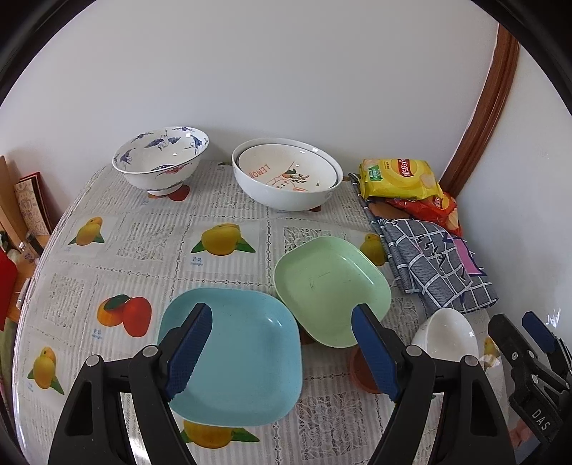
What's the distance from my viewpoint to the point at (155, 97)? 31.7 centimetres.
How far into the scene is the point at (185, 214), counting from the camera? 32.9 centimetres.
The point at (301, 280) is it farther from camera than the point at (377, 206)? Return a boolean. False
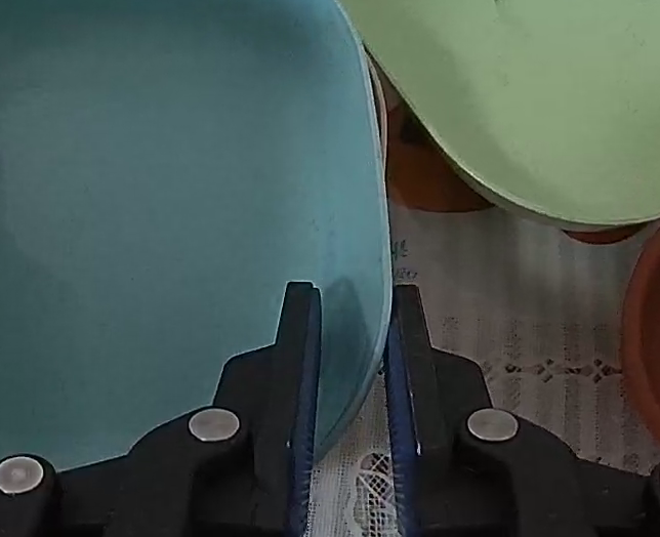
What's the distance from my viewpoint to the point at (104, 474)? 7.8 centimetres.
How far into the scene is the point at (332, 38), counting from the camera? 14.3 centimetres.
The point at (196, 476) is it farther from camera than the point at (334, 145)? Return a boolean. False
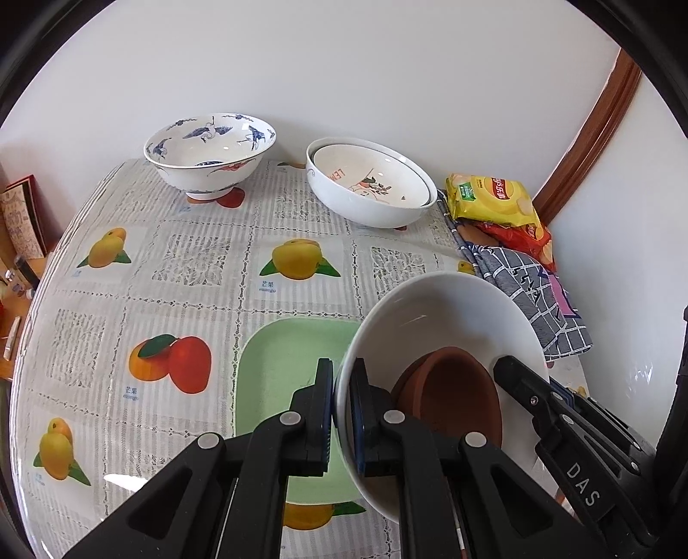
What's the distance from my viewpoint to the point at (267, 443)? 6.4 centimetres.
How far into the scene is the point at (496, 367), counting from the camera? 13.6 centimetres.
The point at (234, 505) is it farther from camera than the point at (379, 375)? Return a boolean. False
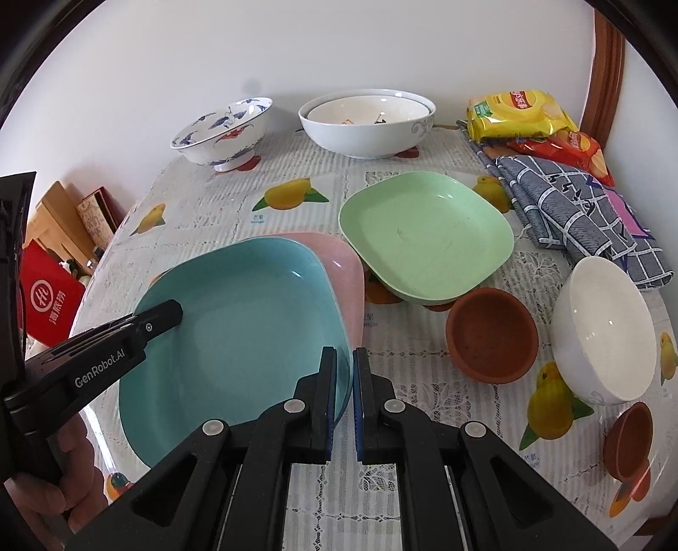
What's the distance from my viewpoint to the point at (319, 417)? 7.5 centimetres.
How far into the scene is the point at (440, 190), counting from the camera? 25.4 centimetres.
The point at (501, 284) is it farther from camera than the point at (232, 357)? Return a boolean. True
